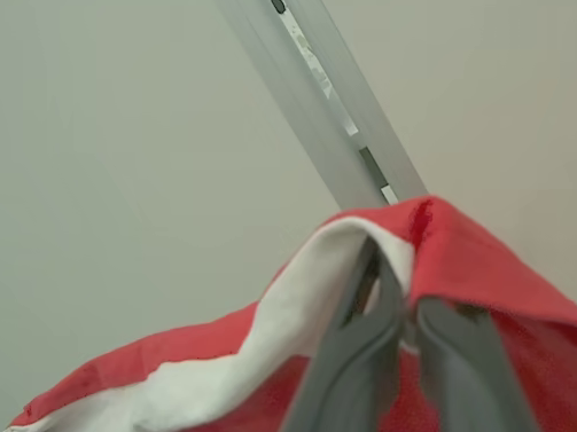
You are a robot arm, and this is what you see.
The difference in camera distance, the spot at (21, 225) minus the spot at (201, 171), is 6in.
The camera is separated from the spot at (10, 339) by 32in.
Along the camera's viewing axis, the spot at (485, 75) is 17in out.
